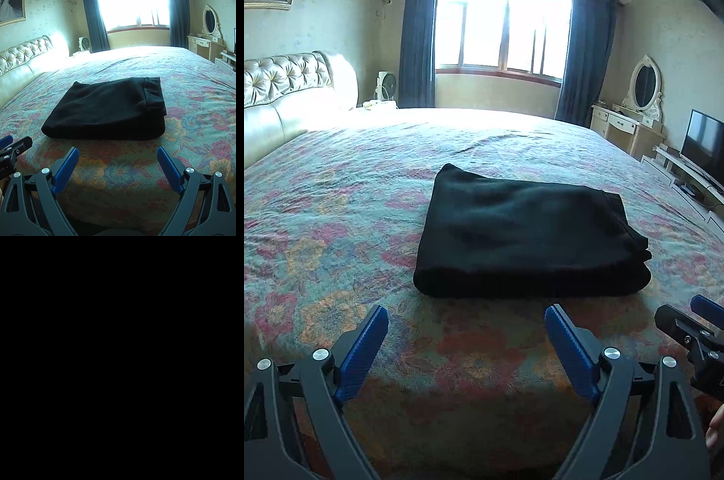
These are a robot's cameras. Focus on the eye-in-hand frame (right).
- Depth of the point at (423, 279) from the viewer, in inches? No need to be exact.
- 8 inches
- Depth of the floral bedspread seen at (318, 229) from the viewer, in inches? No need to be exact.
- 11 inches
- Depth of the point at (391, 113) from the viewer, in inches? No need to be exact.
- 46 inches
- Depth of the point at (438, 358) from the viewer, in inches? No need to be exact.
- 7 inches
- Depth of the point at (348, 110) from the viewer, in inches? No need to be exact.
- 50 inches
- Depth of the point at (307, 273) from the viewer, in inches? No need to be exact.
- 9 inches
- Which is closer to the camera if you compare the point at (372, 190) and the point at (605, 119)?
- The point at (372, 190)
